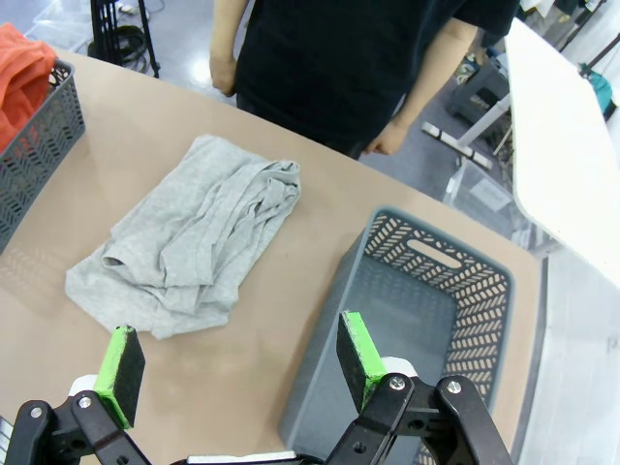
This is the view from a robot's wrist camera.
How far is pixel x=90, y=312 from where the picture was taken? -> approx. 38.1cm
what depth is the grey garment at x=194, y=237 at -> approx. 42.4cm
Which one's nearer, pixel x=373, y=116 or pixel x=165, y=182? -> pixel x=165, y=182
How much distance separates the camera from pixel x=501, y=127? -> approx. 204.9cm
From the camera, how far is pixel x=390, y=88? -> approx. 57.2cm
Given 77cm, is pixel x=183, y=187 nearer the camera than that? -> yes
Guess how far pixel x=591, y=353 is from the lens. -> approx. 120.4cm
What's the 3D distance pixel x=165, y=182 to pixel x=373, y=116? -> approx. 40.6cm
